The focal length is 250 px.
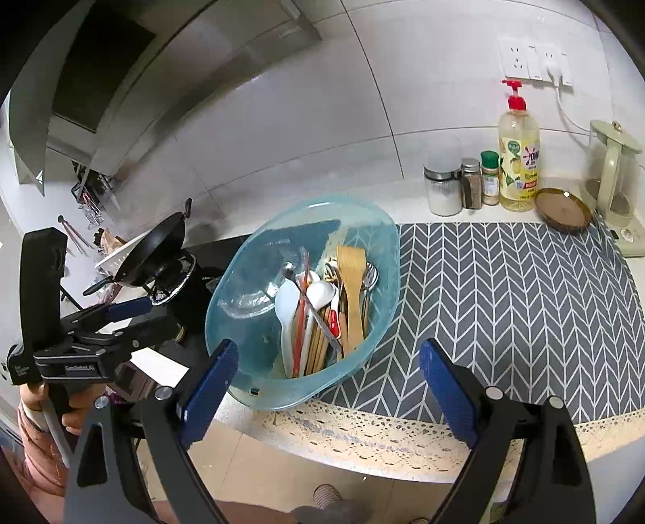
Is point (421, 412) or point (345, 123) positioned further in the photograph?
point (345, 123)

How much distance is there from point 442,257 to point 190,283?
0.655m

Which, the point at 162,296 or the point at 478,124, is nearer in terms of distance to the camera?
the point at 478,124

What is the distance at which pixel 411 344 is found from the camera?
1.016ft

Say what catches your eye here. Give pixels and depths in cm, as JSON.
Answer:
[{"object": "counter", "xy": [363, 435], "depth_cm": 24.5}, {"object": "mat", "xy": [503, 302], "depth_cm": 29.0}, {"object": "wooden spatula", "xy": [352, 290], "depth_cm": 36.7}]

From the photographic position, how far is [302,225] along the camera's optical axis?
0.471 metres

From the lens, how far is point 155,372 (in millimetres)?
446

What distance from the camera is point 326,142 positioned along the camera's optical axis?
0.511m

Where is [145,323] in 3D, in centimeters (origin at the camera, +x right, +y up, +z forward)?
(-13.0, -3.4, 13.7)

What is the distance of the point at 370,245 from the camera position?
46.1cm

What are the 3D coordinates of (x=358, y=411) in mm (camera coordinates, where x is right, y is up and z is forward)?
(36, -167, 269)

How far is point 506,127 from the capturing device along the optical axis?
0.295m

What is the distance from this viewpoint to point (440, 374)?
0.090 m

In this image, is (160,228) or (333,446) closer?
(333,446)

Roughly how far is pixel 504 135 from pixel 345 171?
1.220ft

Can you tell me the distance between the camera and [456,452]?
19.0 cm

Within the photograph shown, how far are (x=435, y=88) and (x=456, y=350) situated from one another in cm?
46.9

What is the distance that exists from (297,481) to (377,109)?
135.2 centimetres
